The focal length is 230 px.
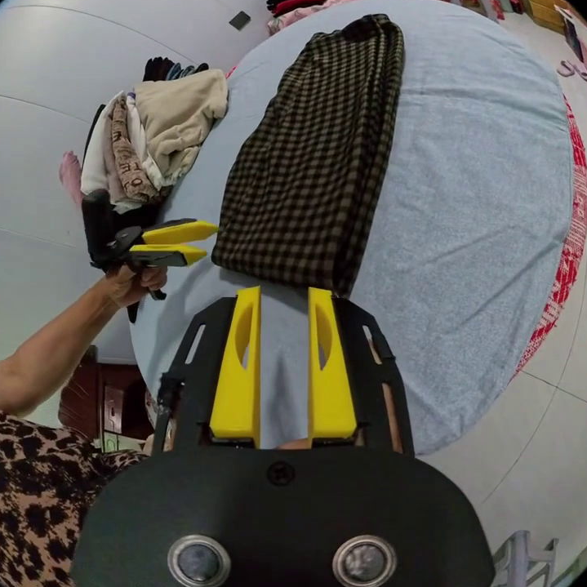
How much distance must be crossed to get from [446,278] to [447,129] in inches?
6.73

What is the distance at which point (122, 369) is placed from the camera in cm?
105.0

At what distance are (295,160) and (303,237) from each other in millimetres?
126

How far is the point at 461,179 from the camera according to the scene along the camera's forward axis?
168 mm

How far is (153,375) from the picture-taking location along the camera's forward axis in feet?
1.671

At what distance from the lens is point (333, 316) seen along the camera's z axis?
0.100 m

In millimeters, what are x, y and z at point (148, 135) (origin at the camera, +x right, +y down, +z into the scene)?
(-432, -483, 503)

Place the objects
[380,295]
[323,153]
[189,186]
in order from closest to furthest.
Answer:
[380,295] < [323,153] < [189,186]

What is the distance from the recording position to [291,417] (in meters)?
0.238

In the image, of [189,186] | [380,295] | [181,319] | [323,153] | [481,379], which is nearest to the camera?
[481,379]

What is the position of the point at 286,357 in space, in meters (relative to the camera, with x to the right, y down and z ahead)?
(-0.008, 0.075, 0.258)

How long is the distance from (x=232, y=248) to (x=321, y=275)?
166 mm

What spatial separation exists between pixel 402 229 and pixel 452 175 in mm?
78

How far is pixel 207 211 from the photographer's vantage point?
0.452 metres

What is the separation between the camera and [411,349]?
0.178 metres

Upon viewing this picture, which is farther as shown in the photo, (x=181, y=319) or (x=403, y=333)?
(x=181, y=319)

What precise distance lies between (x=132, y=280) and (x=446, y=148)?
43.3cm

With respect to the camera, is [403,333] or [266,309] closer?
[403,333]

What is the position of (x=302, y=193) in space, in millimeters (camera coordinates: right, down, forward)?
(11, -120, 258)

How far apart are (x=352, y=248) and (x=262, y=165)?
20.6 centimetres

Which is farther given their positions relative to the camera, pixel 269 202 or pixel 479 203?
pixel 269 202

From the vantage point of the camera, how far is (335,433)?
0.059 m

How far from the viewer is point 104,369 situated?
3.124ft
